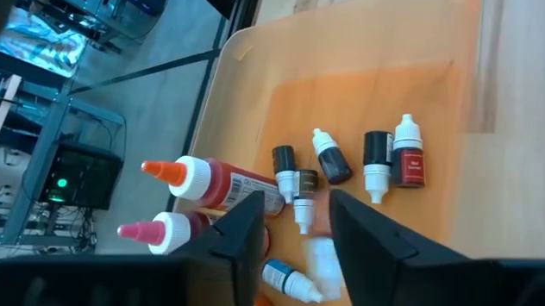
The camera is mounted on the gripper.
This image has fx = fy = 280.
Q: Give a pixel on a blurred pale dropper, and its distance along the optical axis in millimeters. Don't guess: give "none" if it isn't shown.
A: (322, 255), 203 millimetres
Q: How far is the point at (483, 36) to the point at (171, 88)? Roughly is fine.
A: Between the point at (483, 36) and the point at (171, 88), the distance is 2282 millimetres.
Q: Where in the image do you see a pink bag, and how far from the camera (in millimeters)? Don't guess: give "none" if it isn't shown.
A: none
